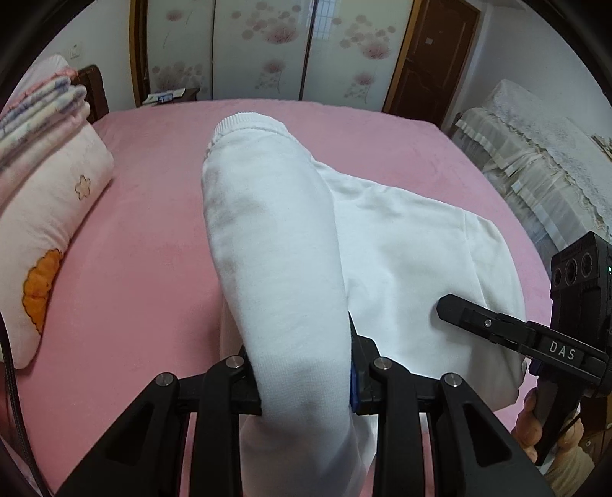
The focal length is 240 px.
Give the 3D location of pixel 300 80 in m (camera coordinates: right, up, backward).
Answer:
(-0.032, 1.357, -1.408)

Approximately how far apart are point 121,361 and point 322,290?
0.402 metres

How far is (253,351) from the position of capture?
8.1cm

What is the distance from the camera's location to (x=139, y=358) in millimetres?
294

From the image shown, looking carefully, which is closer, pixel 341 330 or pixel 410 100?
pixel 341 330

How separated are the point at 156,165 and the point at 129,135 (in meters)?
0.404

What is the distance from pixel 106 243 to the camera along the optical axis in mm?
407

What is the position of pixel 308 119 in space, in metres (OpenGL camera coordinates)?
(0.013, 0.610, -0.894)

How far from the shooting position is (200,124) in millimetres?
792

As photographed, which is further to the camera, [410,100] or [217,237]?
[410,100]

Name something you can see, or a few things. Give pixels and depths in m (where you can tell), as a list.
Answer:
- pink pillow [50,237]
- folded white garment [275,249]: 0.099 m
- pink bed [134,275]: 0.378 m
- brown door [432,54]

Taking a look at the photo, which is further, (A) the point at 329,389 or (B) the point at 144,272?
(B) the point at 144,272

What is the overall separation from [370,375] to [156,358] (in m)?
0.366

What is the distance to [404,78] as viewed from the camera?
1.805 m

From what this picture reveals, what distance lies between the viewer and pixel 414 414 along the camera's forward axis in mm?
56

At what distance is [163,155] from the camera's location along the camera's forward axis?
638 millimetres

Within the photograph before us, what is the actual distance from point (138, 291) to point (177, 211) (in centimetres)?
21.8

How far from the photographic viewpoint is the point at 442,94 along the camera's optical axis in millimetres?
1891
